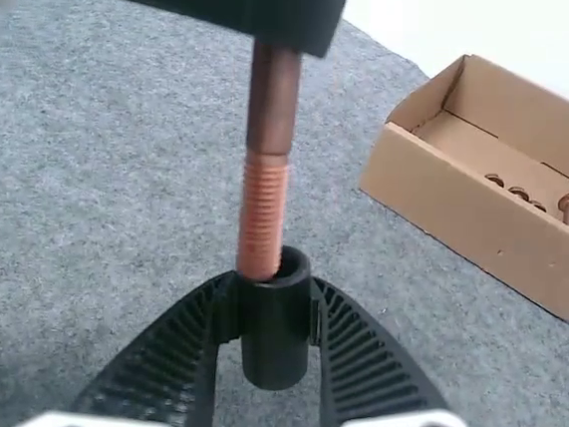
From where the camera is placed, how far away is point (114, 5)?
48.8cm

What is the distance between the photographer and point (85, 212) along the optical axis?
0.30 m

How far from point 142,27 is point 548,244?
1.390 feet

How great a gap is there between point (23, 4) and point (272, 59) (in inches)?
18.84

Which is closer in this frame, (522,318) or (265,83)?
(265,83)

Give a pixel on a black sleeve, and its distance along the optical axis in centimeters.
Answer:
(276, 331), 12.2 centimeters

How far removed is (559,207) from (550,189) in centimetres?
2.7

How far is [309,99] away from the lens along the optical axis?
0.44 m

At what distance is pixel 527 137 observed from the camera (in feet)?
1.44

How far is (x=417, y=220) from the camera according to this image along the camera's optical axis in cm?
35.0

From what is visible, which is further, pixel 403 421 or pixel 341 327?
pixel 341 327

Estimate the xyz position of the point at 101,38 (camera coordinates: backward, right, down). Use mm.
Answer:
(-442, -178, -170)

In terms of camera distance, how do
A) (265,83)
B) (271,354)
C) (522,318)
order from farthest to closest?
1. (522,318)
2. (271,354)
3. (265,83)

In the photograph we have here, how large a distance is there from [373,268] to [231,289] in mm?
213

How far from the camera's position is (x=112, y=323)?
25.9cm

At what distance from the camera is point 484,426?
0.848ft

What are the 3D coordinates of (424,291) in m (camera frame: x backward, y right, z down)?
(-0.313, 0.098, 0.055)

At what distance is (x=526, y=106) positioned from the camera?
1.397ft
